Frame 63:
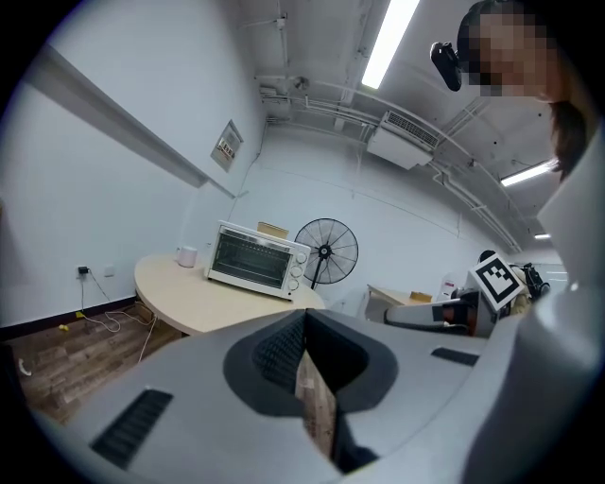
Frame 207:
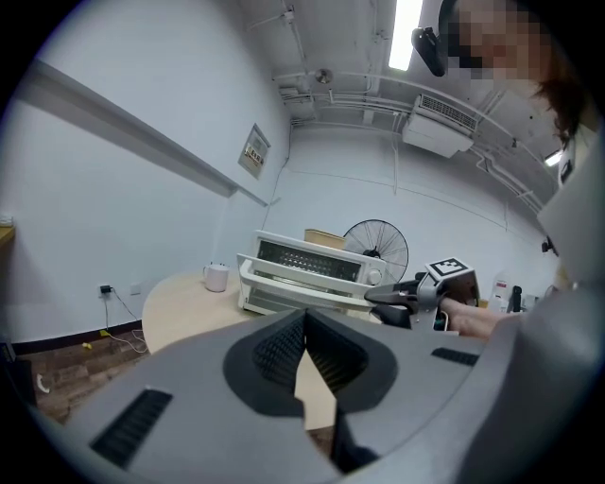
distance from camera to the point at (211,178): 1.16 metres
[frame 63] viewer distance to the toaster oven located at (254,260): 0.60 metres
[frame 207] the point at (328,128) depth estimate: 2.08 metres
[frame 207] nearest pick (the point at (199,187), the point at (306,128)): the point at (199,187)
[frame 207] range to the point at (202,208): 1.14 metres
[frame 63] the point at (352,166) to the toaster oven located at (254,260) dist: 2.39 metres
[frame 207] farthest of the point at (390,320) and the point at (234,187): the point at (234,187)
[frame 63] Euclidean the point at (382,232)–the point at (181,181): 2.79 metres
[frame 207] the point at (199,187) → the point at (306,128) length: 2.16 metres
